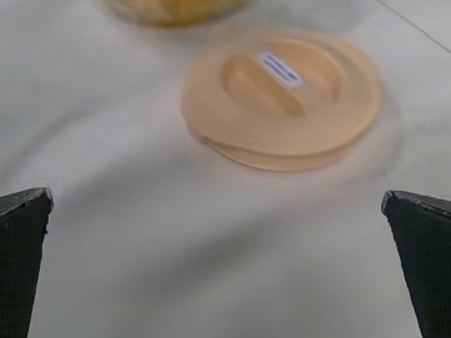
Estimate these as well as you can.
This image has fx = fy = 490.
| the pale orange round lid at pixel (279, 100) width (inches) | 5 |
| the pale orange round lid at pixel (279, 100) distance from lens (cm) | 32 |
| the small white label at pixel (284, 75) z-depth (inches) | 13 |
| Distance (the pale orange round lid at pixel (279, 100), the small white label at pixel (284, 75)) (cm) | 2 |
